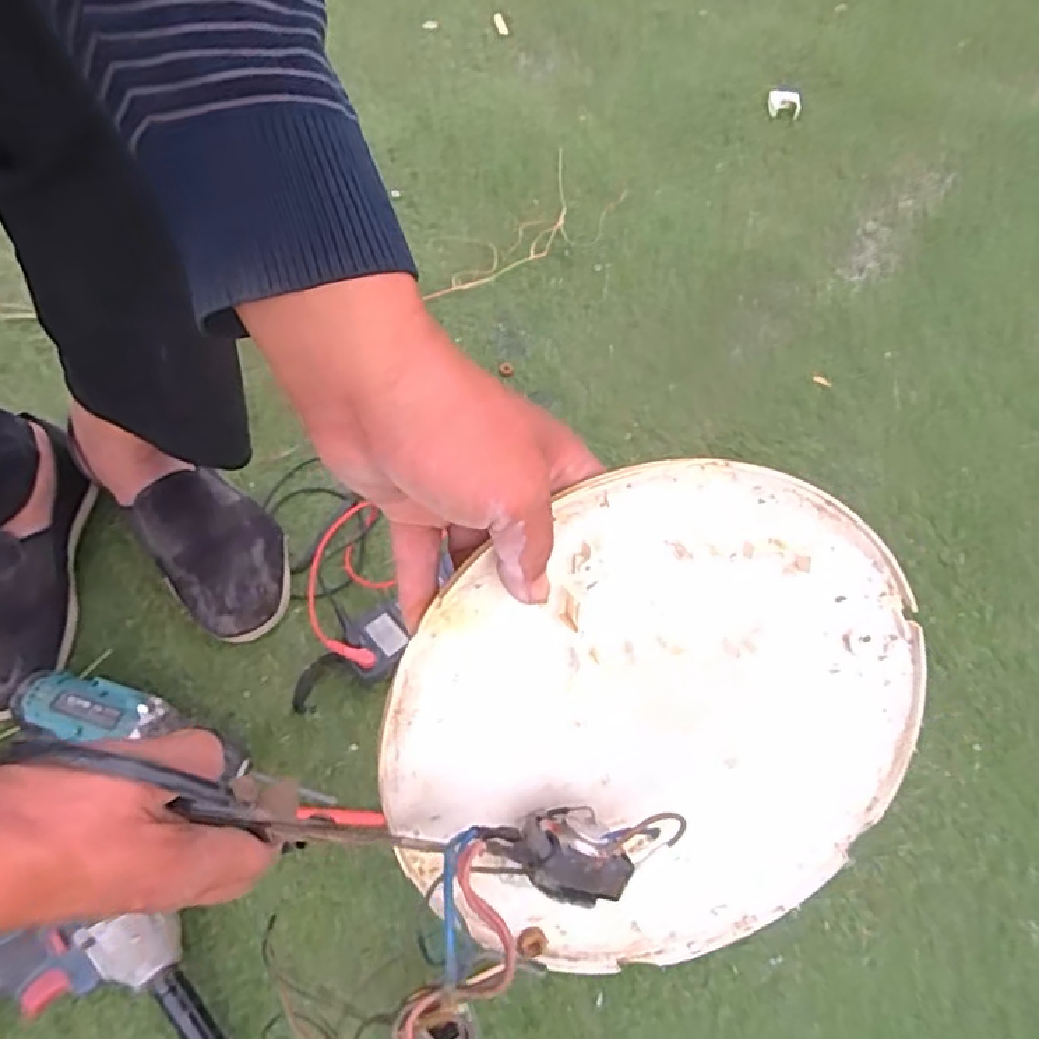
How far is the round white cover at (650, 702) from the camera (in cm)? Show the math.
Edge pixels: (383, 716), (924, 716)
True size ≈ 26.5 cm
Size in the image = 924 − 383 = 541 px
Focal length ≈ 790 px
Depth = focal length × true size ÷ size in the image = 790 × 26.5 ÷ 541 = 38.7 cm
